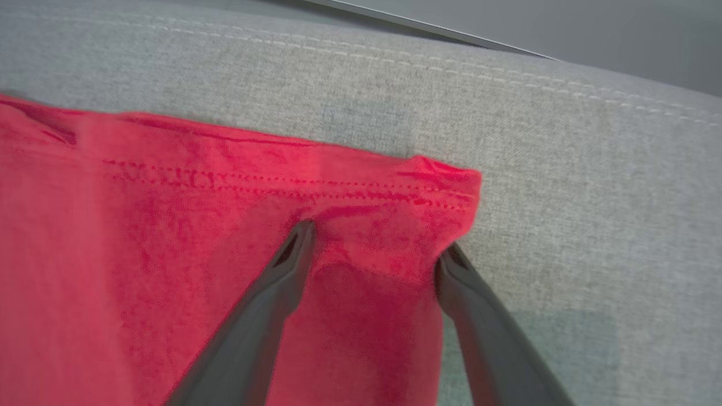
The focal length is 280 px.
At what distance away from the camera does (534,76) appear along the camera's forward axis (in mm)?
112

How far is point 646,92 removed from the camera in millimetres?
110

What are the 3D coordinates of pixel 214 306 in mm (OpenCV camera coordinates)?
(-54, 38, 102)

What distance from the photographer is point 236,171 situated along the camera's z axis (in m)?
0.107

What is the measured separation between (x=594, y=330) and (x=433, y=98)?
0.337 feet

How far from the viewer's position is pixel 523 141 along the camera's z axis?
99mm

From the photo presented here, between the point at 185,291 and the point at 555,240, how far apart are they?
13.1 centimetres

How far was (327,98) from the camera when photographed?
109 millimetres

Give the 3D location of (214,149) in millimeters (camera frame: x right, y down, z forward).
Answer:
(-56, -21, 107)

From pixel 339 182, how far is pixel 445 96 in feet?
0.175

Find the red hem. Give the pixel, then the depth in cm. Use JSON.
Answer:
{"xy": [279, 181], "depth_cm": 10.6}

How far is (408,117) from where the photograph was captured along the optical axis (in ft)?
0.350

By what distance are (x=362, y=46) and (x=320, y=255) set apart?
0.280 feet

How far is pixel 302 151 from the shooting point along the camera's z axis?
0.344 ft

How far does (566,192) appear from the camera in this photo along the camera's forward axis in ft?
0.315
